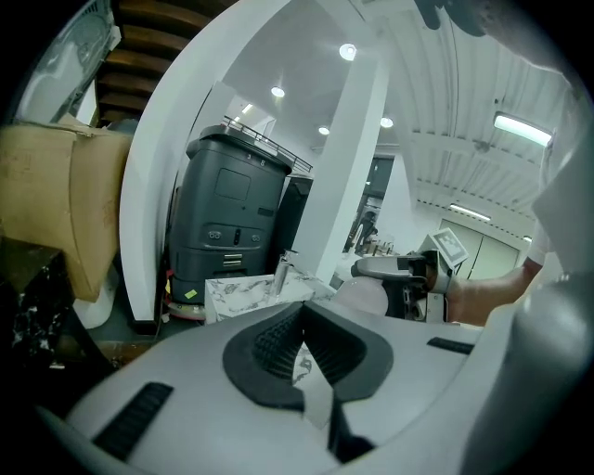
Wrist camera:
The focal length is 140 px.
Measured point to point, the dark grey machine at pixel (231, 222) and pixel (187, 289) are 43 centimeters apart.
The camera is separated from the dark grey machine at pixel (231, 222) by 66 centimeters.
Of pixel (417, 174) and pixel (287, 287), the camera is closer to pixel (287, 287).
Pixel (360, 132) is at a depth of 63 centimeters.
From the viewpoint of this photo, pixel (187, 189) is 52 centimeters away.
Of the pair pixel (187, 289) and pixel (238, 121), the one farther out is pixel (238, 121).
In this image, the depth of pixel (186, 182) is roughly 52 centimeters.
